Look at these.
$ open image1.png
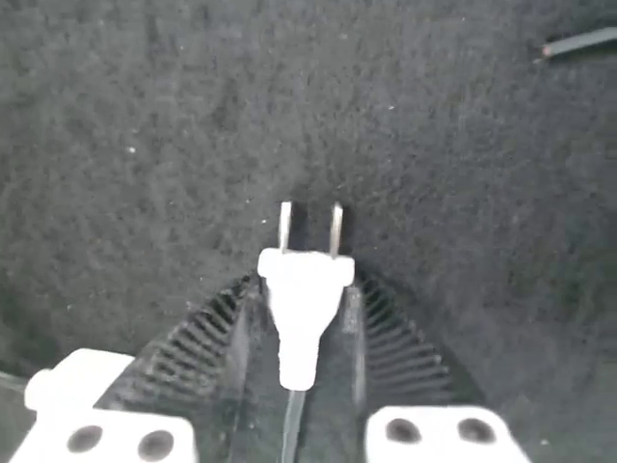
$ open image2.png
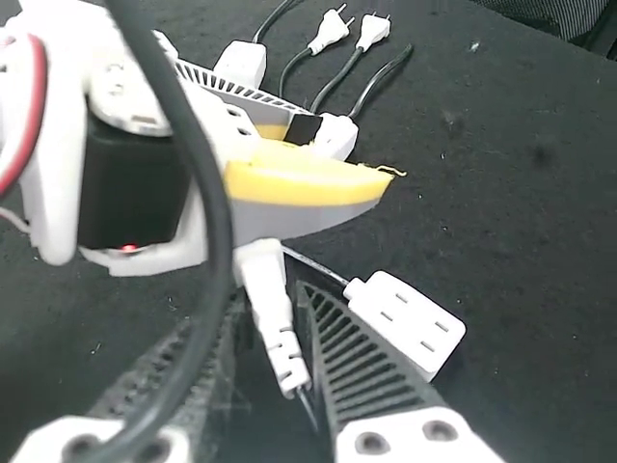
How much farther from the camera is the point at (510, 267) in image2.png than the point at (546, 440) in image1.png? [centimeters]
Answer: 11.2 cm.
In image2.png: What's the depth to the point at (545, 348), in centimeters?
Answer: 21.3 cm.
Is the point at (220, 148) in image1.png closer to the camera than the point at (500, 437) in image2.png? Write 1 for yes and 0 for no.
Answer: 1
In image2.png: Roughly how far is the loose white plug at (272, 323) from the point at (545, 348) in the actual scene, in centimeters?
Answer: 16.3 cm.
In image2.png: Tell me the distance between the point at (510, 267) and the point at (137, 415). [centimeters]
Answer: 21.7 cm.
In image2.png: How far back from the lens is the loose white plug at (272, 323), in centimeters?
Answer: 11.4 cm.
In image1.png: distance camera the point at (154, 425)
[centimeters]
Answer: 7.4 cm.
